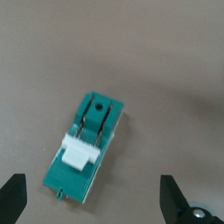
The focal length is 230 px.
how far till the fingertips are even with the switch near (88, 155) Roughly 57 mm.
